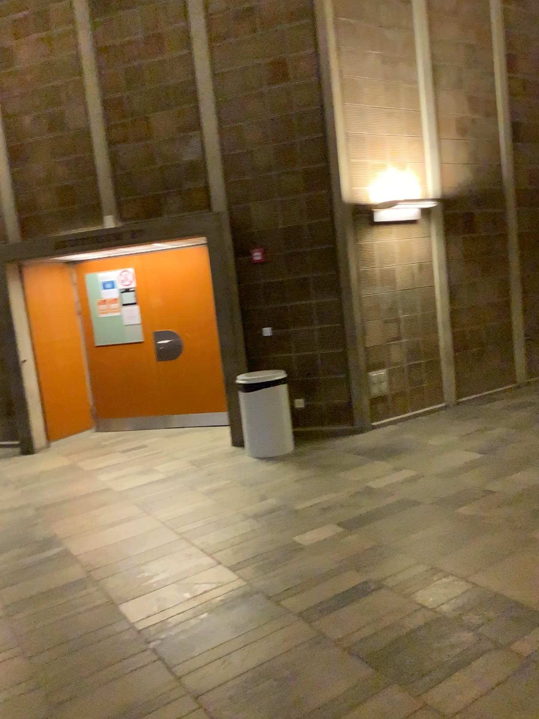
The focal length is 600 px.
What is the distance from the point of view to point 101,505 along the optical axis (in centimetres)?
446

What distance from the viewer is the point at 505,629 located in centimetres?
239

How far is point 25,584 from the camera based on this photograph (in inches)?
130

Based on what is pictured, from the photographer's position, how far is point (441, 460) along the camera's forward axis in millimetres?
4566

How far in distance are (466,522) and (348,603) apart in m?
1.05

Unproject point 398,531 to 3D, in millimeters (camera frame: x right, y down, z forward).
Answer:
(747, 1026, 3416)

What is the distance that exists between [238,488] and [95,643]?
1978mm

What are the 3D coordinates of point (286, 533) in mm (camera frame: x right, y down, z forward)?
(108, 1090, 3574)

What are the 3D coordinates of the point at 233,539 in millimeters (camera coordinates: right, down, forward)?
(-212, 1126, 3580)

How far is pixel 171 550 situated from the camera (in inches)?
139

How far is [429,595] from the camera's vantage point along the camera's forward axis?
270 centimetres

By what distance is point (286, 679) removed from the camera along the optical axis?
2.25 m

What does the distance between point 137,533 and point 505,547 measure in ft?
7.23

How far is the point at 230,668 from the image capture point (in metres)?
2.36

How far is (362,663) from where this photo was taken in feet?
7.54
